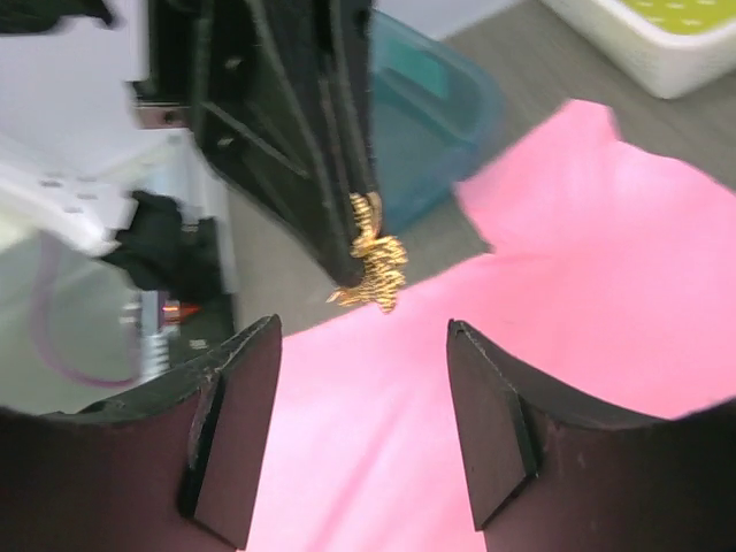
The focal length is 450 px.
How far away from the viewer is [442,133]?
21.55 inches

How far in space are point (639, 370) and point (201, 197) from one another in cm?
57.2

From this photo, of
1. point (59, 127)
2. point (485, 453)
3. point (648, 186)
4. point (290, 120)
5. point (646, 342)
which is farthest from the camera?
point (59, 127)

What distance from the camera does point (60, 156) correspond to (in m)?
0.71

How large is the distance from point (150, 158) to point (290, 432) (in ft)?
1.75

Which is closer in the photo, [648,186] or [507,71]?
[648,186]

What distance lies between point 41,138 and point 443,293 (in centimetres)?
65.6

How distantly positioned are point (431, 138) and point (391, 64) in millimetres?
138

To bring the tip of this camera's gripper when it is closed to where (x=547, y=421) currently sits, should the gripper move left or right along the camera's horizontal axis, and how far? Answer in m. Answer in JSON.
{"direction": "right", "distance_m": 0.029}

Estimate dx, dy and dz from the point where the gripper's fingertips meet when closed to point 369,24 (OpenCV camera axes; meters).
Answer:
(0.003, -0.102, 0.000)

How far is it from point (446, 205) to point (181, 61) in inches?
14.83

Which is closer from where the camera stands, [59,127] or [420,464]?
[420,464]

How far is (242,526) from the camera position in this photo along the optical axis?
0.11 m

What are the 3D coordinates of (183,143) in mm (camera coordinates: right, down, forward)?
(-299, -212, 719)

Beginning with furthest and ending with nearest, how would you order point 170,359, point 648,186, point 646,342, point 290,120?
point 170,359 > point 648,186 > point 646,342 > point 290,120

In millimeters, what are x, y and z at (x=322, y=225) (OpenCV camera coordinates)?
(-16, -16, 149)

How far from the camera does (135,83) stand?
16.2 centimetres

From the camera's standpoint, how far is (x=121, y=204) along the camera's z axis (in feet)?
1.43

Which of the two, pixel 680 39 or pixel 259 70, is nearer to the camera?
pixel 259 70

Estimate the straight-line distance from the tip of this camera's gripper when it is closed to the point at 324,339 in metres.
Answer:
0.33

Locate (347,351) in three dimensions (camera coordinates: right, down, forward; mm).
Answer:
(-22, 77, 460)

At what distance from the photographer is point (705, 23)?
48.7 centimetres

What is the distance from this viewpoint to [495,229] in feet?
1.53

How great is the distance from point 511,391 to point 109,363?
0.60m

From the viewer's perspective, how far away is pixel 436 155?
53.8cm

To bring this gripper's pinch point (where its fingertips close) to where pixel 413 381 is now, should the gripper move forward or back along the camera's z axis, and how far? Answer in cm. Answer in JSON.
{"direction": "forward", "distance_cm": 27.4}

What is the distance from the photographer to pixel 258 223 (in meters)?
0.59
